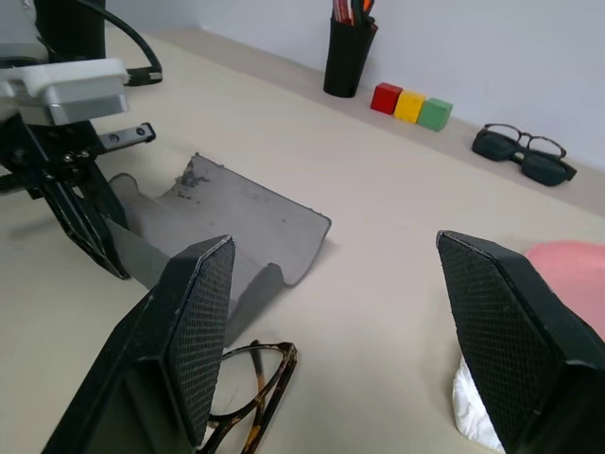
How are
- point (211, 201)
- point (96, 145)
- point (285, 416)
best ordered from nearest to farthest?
point (285, 416) < point (96, 145) < point (211, 201)

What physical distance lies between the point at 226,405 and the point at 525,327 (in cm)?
16.7

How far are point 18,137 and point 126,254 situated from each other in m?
0.089

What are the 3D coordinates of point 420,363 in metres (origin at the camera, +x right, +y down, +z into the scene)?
(0.076, 0.085, 0.232)

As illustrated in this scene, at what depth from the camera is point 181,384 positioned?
0.206ft

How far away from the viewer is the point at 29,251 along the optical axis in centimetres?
24.8

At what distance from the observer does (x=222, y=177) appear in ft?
1.042

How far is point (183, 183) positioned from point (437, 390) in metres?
0.248

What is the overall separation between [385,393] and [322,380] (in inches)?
1.43

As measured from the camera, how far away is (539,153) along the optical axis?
531 millimetres

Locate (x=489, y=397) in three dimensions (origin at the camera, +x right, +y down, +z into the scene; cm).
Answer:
(3.9, 3.5, 7.5)

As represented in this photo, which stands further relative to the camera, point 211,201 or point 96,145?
point 211,201

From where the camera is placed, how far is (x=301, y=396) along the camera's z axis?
0.202m

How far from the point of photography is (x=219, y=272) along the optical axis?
0.089 m

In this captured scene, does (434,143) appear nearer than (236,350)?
No

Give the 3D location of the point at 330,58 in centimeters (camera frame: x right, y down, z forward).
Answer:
(5.4, -29.2, 63.6)

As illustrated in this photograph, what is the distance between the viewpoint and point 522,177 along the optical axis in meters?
0.514

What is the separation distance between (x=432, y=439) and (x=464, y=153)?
1.472 feet

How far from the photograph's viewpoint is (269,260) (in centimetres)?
28.2

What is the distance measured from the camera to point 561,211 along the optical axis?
441 mm

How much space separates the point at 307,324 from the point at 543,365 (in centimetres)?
18.9

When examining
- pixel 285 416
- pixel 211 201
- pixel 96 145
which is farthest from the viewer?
pixel 211 201

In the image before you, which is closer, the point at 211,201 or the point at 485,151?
the point at 211,201
